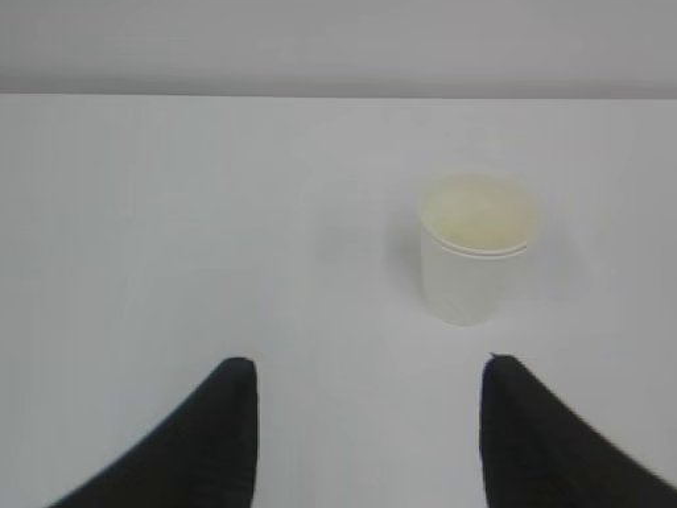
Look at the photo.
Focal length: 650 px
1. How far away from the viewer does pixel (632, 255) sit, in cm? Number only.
46.7
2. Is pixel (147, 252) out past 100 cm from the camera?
no
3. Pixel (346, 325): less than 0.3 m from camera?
no
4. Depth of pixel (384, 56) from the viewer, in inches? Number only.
23.0
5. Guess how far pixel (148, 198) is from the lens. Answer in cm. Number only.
50.5
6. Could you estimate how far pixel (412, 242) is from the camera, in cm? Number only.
47.7
